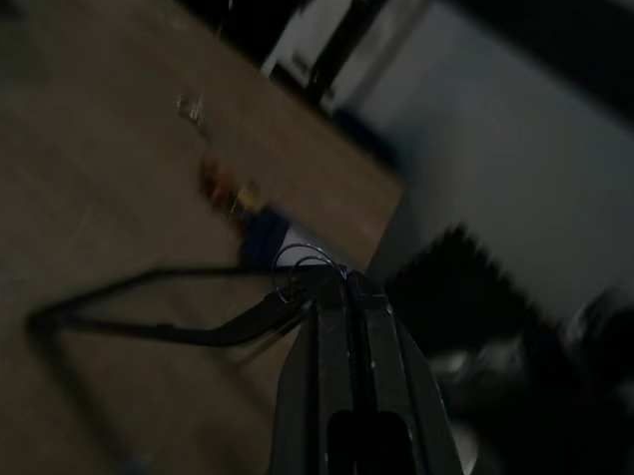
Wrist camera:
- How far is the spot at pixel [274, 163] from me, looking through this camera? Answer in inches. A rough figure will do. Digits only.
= 16
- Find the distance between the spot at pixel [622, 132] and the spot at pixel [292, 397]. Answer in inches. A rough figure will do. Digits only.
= 39
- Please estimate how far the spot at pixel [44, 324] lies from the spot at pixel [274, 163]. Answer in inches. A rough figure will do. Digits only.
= 11
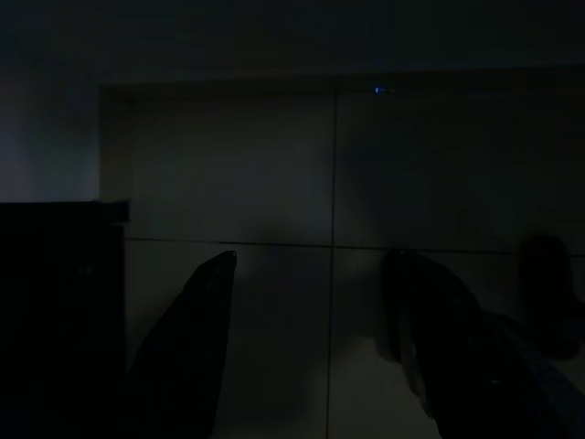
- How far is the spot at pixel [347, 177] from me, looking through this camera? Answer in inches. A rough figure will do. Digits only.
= 25
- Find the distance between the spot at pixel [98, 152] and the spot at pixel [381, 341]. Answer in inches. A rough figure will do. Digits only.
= 22
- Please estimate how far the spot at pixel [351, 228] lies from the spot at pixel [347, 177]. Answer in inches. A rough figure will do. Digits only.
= 3
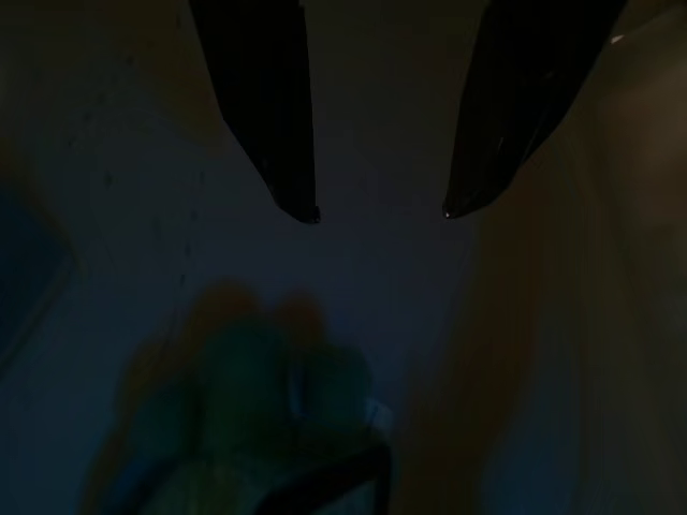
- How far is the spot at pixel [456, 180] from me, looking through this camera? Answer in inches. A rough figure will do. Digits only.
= 4
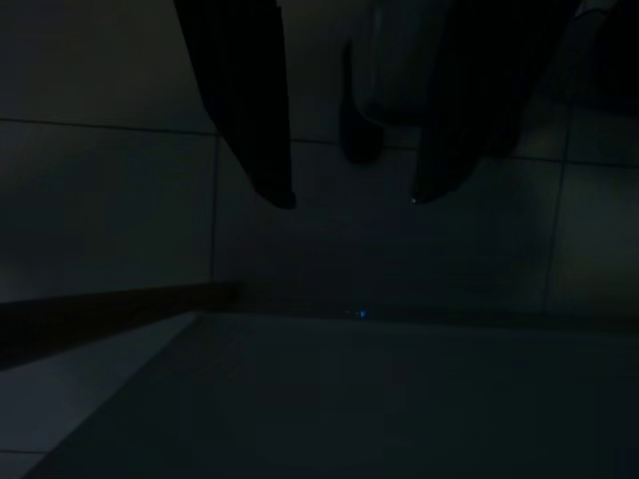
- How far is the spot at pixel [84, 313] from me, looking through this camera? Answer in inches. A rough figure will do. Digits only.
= 13
